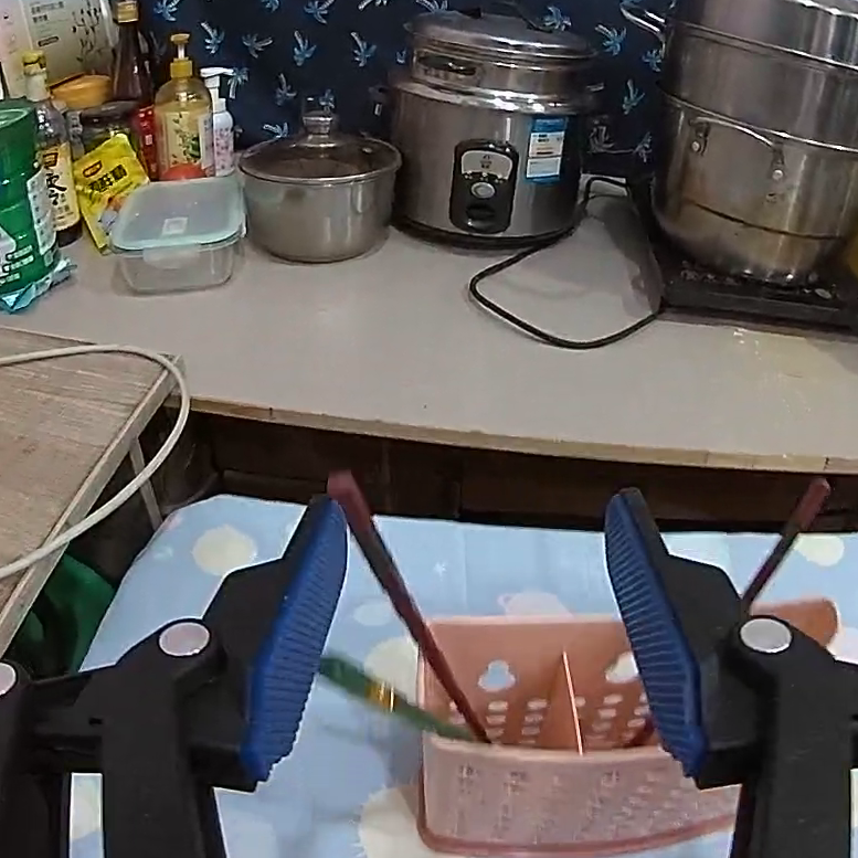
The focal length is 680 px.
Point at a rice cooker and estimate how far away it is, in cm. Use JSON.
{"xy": [491, 98], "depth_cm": 70.9}
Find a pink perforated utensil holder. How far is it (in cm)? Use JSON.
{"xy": [559, 786], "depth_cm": 22.4}
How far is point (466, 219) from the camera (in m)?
0.77
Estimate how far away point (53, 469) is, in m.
0.41
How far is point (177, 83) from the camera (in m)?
0.82
